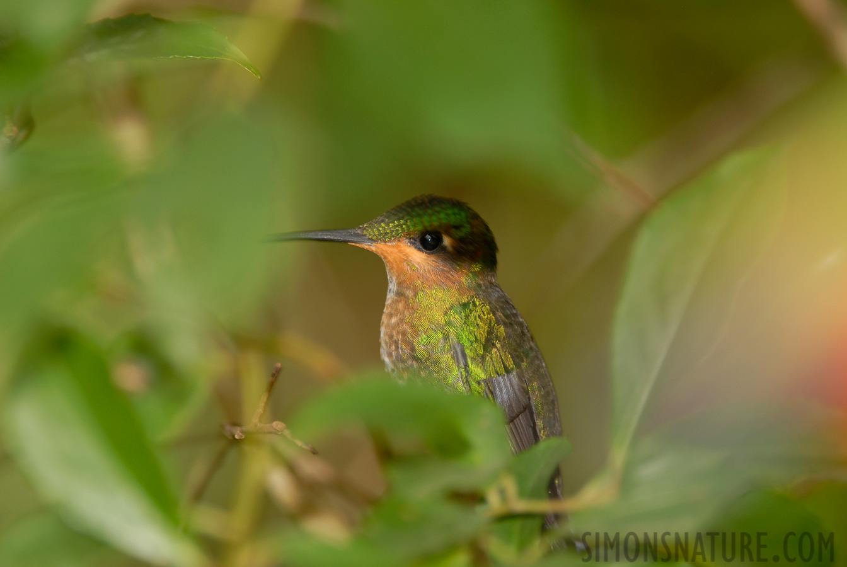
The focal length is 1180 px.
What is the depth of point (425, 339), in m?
0.172
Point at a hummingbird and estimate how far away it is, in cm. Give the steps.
Location: (455, 314)
Edge pixels: (386, 212), (554, 525)
Span in the image = √((554 - 386)² + (525 - 212)²) = 355 px
Actual span ≈ 5.2 cm
Distance from the camera = focal length · actual span / span in the image = 1180 · 5.2 / 355 = 17.3 cm
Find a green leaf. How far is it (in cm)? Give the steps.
Location: (680, 275)
Edge pixels: (612, 460), (754, 150)
Span in the image = √((754 - 612)² + (460 - 150)²) = 341 px
Actual span ≈ 4.1 cm
Distance from the camera = focal length · actual span / span in the image = 1180 · 4.1 / 341 = 14.2 cm
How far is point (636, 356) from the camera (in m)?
0.142
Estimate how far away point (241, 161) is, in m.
0.162
